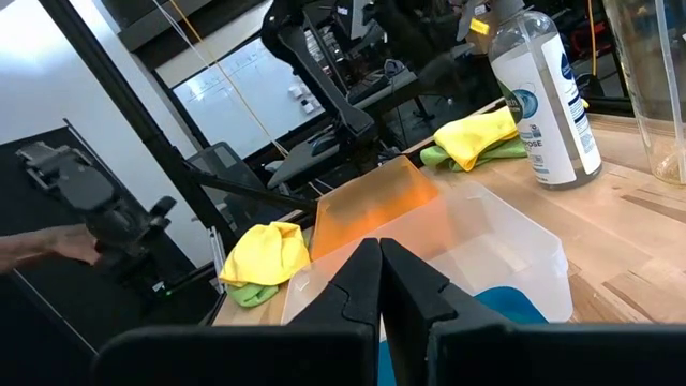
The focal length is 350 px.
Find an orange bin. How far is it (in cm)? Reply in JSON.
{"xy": [393, 189], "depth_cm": 57.3}
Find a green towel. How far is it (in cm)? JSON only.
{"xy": [251, 295], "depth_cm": 58.4}
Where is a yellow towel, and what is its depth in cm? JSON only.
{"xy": [268, 256], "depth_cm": 60.6}
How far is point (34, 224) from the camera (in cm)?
209.6
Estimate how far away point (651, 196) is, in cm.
34.0
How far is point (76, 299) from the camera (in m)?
2.23
